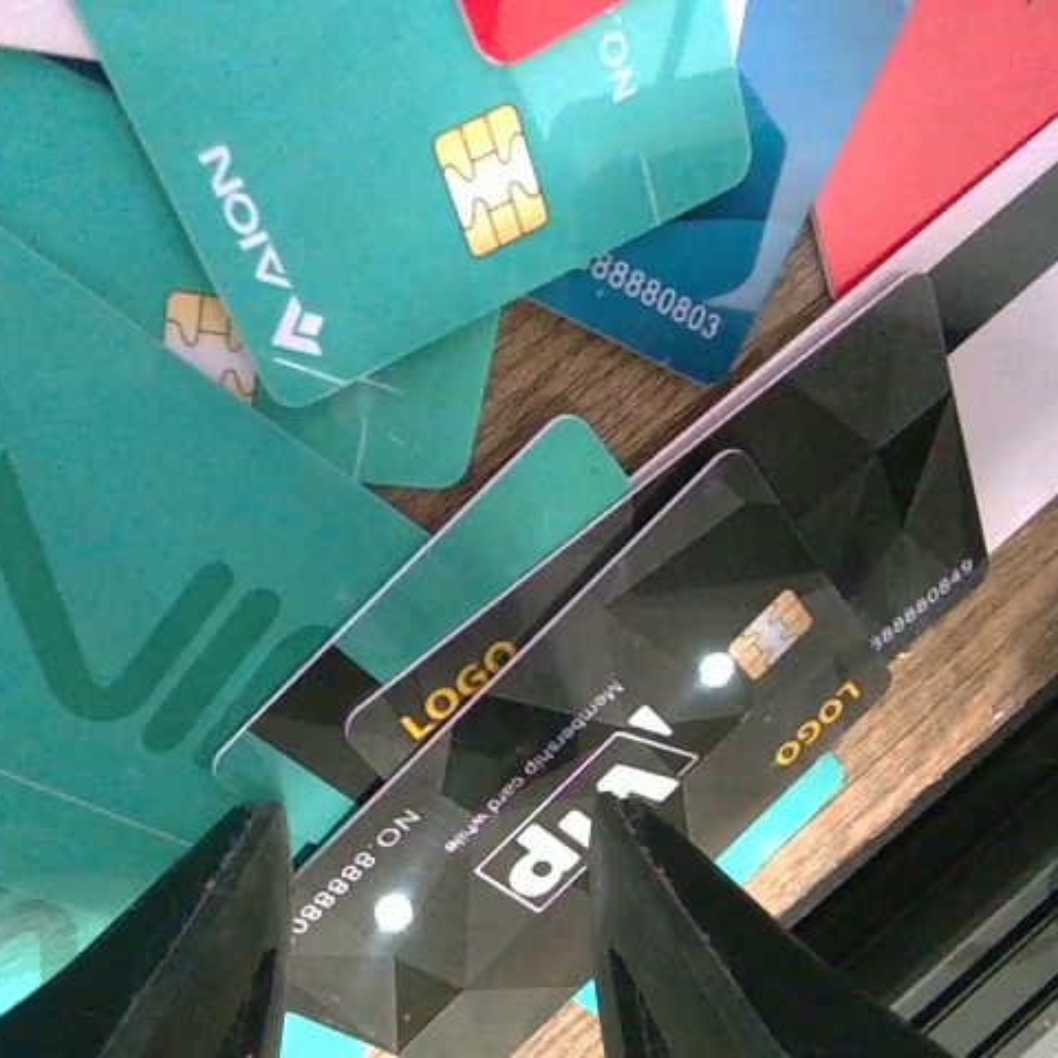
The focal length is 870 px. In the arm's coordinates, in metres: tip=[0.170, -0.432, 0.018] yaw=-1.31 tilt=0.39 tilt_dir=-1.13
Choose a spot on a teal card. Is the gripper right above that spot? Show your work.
Teal card: at (371, 181)
Going straight down, the gripper lands at: (414, 804)
Error right in the picture ≈ -0.004 m
Error up in the picture ≈ 0.068 m
Picture right, in the arm's axes = (cos(yaw), sin(yaw)) = (cos(-1.31), sin(-1.31)) = (0.258, -0.966)
Picture up, in the arm's axes = (-sin(yaw), cos(yaw)) = (0.966, 0.258)
Move = error right × picture right + error up × picture up = -0.004 × (0.258, -0.966) + 0.068 × (0.966, 0.258) = (0.065, 0.021) m
Target = tip + move = (0.170, -0.432) + (0.065, 0.021) = (0.235, -0.411) m
Length of the move = √(0.065² + 0.021²) = 0.068 m
Lined up (within 0.02 m)? 0.068 ≥ 0.02, so no
